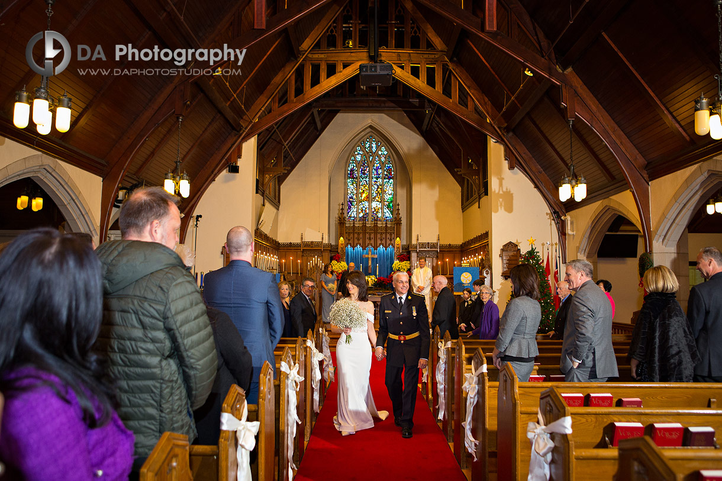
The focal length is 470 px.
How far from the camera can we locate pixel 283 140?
13570 millimetres

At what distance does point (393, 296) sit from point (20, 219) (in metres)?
10.5

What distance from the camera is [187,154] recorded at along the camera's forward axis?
9523 mm

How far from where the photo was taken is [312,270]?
14.6m

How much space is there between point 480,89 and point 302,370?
8246mm

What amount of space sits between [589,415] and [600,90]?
635 cm

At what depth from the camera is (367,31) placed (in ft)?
43.4

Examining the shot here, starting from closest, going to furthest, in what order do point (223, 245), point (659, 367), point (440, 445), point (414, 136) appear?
point (659, 367), point (440, 445), point (223, 245), point (414, 136)

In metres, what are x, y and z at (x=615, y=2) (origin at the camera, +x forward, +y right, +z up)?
(5.71, 3.07, 2.88)

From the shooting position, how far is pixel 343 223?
16516 millimetres

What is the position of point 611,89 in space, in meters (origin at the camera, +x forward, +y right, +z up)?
(7.02, 3.73, 2.25)

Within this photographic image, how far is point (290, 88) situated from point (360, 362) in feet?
26.7

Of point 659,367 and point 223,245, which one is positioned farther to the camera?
point 223,245

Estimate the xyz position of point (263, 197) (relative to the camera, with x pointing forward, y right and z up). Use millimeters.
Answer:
(13039, -2705, 1177)

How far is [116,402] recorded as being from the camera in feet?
3.61

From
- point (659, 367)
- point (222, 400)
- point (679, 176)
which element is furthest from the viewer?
point (679, 176)

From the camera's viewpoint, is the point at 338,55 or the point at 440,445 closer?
the point at 440,445

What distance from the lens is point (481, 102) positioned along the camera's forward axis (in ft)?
33.6

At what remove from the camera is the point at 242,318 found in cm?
272

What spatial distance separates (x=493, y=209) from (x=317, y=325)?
16.0ft

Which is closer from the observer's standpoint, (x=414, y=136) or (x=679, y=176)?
(x=679, y=176)

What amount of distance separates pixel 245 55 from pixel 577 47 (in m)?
5.56

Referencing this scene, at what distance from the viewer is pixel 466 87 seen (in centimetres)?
1031
